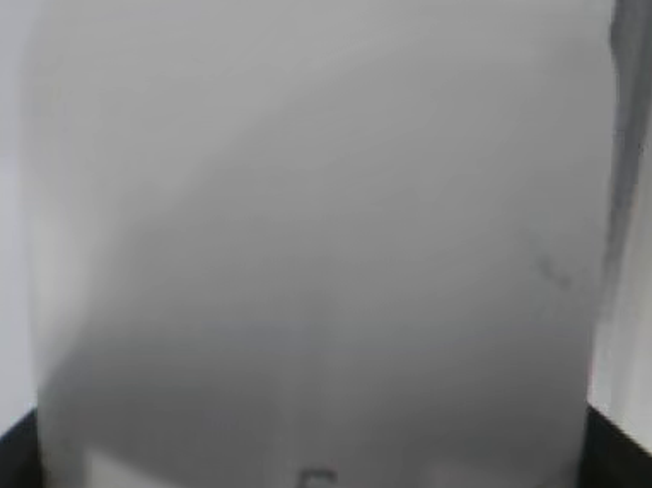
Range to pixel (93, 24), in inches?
The depth is 3.4 in.

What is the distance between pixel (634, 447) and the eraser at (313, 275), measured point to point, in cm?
About 4.3 cm.

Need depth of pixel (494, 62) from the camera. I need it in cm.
Around 8.6 cm.

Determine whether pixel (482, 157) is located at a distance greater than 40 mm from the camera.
yes

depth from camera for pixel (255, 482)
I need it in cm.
I'd estimate 9.0 cm.

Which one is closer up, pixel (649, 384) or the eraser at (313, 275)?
The eraser at (313, 275) is the nearer one.

